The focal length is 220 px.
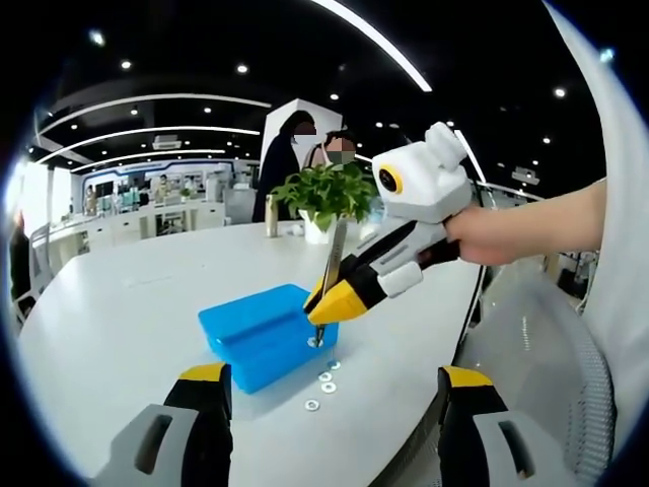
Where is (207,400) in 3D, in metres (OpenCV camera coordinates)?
(-0.052, 0.055, 0.062)

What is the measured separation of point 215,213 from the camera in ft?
7.590

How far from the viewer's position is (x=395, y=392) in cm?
21.8

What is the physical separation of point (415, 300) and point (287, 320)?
283 millimetres

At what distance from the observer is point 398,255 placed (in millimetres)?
162

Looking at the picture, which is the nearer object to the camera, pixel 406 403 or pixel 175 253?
pixel 406 403

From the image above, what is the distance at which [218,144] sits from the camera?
4.004 m

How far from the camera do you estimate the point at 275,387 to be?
0.211m

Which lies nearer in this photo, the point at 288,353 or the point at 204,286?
the point at 288,353

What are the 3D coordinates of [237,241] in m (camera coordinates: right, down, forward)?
(-0.390, -0.087, 0.777)

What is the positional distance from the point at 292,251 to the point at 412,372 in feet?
1.864

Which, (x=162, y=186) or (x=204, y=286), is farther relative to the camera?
(x=162, y=186)

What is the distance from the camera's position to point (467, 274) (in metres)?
0.665

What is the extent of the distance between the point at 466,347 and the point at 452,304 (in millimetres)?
167

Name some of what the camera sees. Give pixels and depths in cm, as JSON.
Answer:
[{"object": "potted plant", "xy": [327, 198], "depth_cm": 70.9}, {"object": "small washer", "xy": [316, 342], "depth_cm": 19.9}]

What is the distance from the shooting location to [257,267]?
55.3 cm

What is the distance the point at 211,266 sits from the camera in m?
0.523

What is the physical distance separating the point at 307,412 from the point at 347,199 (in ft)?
2.160
